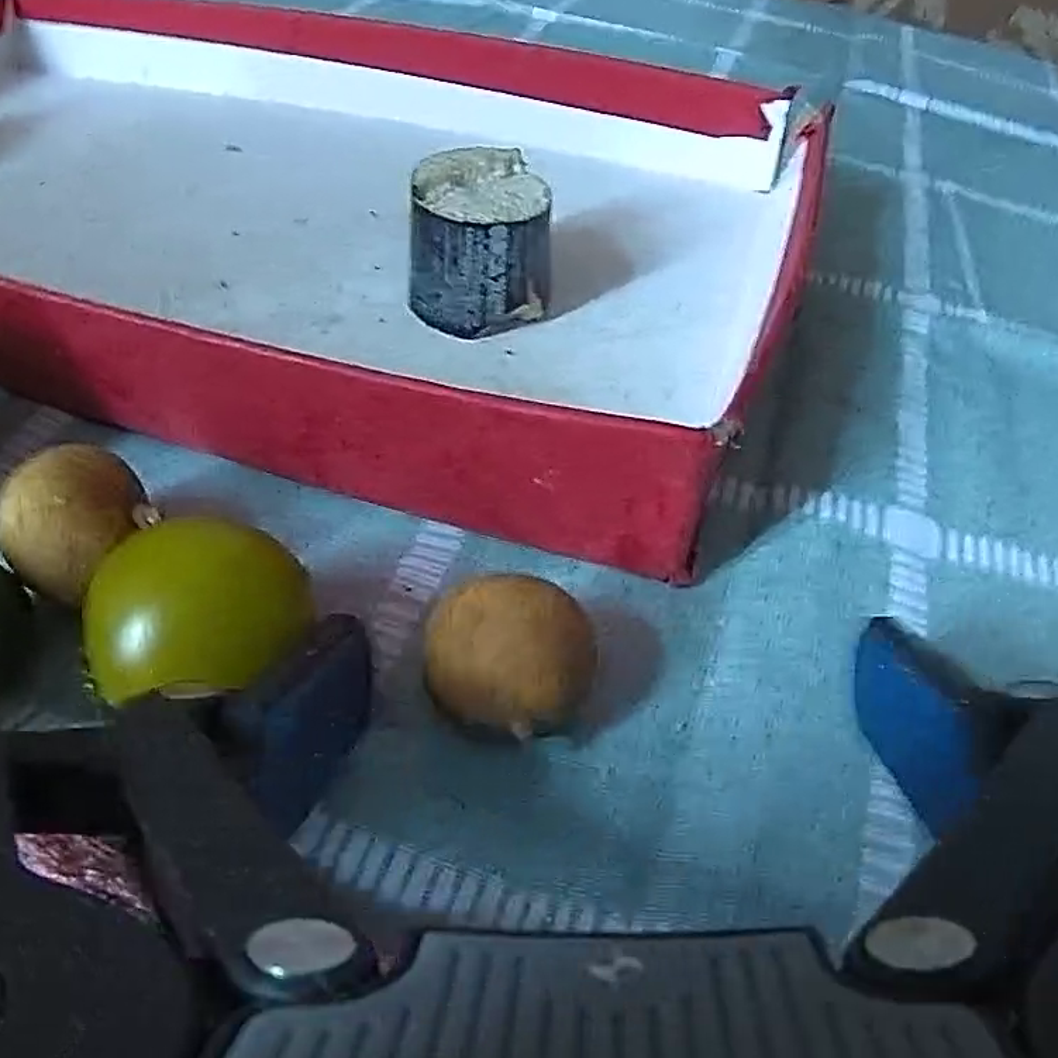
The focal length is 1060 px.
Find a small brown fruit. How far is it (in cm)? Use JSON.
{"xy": [509, 638], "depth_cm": 15.0}
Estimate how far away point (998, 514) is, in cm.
22.1
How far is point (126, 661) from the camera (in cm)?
13.1
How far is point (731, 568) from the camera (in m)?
0.20
